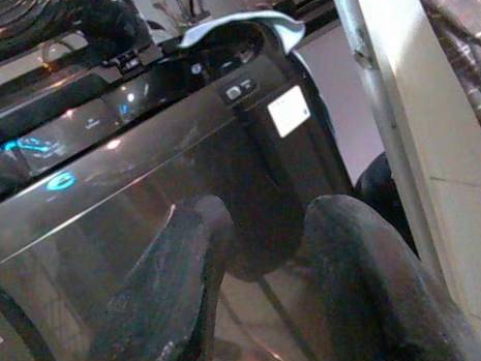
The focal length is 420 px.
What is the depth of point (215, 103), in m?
0.509
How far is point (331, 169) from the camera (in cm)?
58.8
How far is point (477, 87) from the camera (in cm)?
32.7
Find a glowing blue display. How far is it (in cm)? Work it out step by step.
Pixel: (64, 180)
Endpoints: (47, 188), (74, 176)
Size in the image = sqrt((74 - 47)**2 + (188 - 176)**2) = 30 px
Physical size ~ 2.8 cm
Depth = focal length * physical size / size in the image = 420 * 2.8 / 30 = 39.2 cm
